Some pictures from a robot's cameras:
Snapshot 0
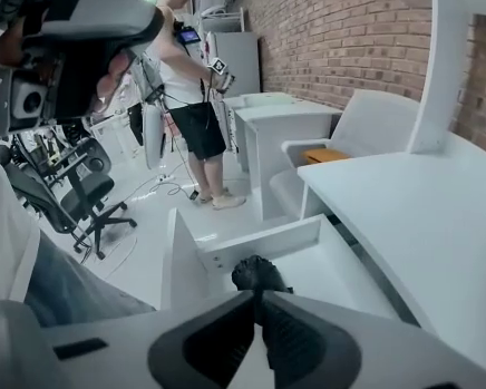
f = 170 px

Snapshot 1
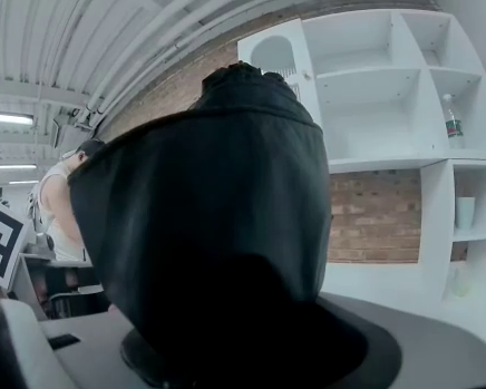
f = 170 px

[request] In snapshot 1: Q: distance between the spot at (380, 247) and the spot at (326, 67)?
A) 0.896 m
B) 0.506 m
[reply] A
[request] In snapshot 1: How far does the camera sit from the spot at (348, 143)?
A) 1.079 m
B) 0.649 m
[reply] B
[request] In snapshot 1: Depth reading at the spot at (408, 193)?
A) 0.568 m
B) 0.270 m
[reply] A
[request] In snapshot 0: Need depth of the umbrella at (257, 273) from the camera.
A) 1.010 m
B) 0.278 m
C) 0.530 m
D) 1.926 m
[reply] B
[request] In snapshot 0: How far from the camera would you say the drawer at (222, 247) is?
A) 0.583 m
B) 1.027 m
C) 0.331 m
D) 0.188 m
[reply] C
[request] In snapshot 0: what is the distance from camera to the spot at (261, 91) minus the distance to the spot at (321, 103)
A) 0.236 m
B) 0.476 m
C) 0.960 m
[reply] C
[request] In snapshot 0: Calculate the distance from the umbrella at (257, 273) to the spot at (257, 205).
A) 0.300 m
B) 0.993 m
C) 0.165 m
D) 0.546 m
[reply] B
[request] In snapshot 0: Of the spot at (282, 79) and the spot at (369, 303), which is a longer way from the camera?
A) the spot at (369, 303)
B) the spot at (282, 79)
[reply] B
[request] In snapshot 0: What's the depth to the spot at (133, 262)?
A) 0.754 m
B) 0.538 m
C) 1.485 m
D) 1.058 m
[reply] D
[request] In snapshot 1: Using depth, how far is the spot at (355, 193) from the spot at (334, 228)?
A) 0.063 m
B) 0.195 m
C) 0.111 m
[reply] B
